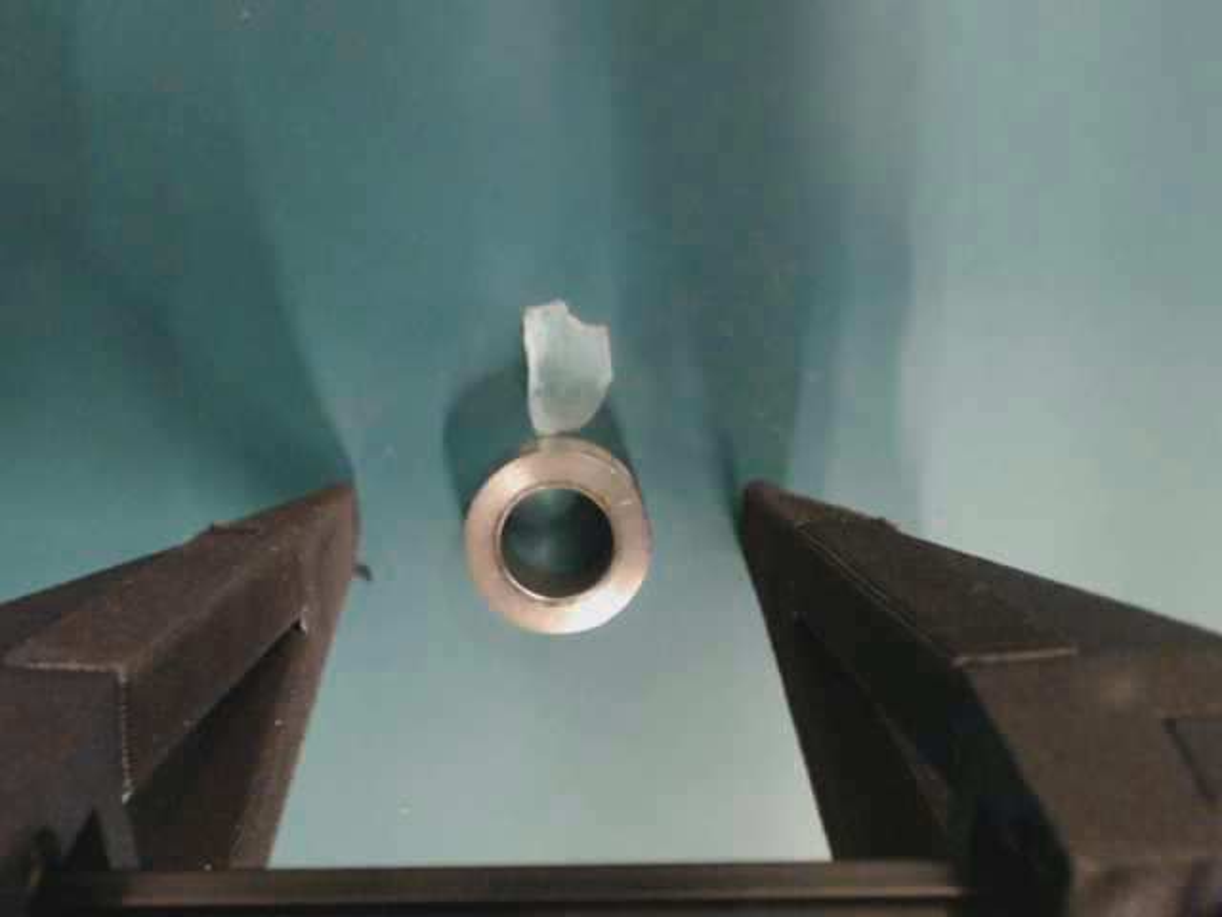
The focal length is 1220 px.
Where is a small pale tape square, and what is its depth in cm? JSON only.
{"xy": [568, 365], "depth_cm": 16.8}
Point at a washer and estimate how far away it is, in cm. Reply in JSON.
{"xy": [558, 533], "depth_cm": 17.3}
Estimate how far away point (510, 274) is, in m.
0.165
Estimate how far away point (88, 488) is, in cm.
17.0
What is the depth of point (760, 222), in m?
0.164
